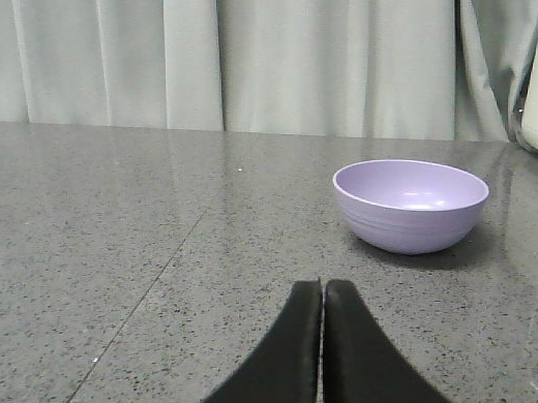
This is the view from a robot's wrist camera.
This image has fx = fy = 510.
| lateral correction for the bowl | Right |
